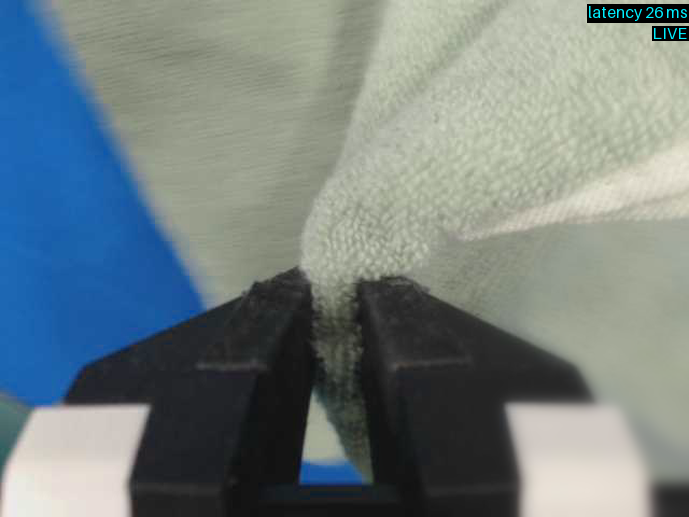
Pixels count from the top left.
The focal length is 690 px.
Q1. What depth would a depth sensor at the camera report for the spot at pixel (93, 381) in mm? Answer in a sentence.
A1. The distance from the camera to the spot at pixel (93, 381) is 106 mm.

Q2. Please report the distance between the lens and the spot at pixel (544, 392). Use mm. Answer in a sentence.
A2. In this image, the depth of the spot at pixel (544, 392) is roughly 100 mm.

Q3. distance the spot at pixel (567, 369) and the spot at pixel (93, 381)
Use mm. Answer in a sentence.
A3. The spot at pixel (567, 369) and the spot at pixel (93, 381) are 74 mm apart.

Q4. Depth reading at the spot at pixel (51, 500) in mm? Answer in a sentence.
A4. The estimated depth of the spot at pixel (51, 500) from the camera is 89 mm.

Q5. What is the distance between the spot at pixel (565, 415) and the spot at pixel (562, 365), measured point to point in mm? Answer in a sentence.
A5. The vector from the spot at pixel (565, 415) to the spot at pixel (562, 365) has a length of 14 mm.

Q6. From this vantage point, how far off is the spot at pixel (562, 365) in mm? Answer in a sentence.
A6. The estimated depth of the spot at pixel (562, 365) from the camera is 108 mm.

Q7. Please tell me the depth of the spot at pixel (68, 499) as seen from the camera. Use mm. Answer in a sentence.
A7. The depth of the spot at pixel (68, 499) is 86 mm.

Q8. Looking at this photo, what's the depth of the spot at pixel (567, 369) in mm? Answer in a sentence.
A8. The estimated depth of the spot at pixel (567, 369) from the camera is 106 mm.

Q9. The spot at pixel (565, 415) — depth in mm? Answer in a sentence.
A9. The spot at pixel (565, 415) sits 95 mm from the camera.

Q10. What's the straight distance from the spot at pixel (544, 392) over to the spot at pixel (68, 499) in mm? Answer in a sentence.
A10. The spot at pixel (544, 392) and the spot at pixel (68, 499) are 66 mm apart.

